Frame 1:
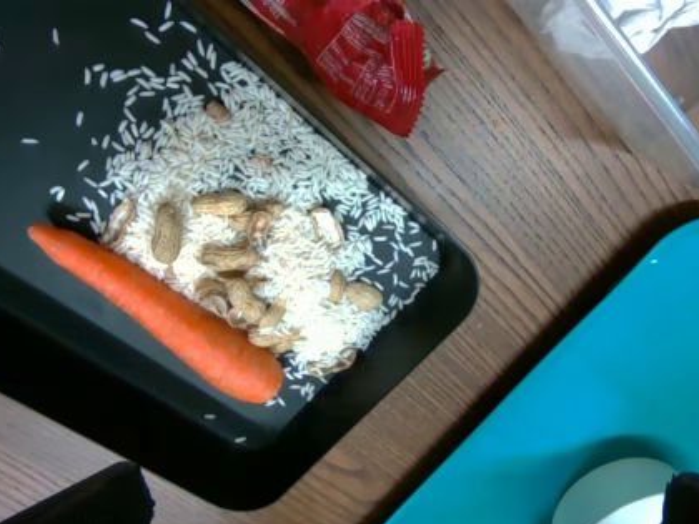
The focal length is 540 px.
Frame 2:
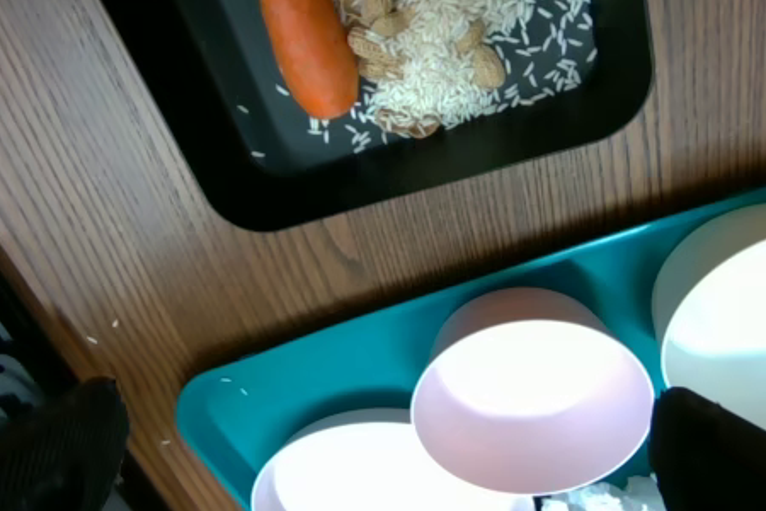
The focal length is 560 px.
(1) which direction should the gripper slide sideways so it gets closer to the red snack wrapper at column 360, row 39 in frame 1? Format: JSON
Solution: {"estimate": "left"}
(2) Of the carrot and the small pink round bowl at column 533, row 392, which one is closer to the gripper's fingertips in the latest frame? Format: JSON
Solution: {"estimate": "carrot"}
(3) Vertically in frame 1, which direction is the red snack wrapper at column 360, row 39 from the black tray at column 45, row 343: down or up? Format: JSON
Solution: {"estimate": "up"}
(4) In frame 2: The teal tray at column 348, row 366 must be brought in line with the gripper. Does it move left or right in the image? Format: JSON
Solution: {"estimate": "right"}
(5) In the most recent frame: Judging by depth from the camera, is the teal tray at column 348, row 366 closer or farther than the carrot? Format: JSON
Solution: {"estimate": "farther"}
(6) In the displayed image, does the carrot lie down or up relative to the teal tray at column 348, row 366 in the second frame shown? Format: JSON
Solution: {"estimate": "up"}
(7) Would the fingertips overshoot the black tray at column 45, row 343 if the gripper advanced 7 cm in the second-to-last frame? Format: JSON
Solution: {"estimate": false}
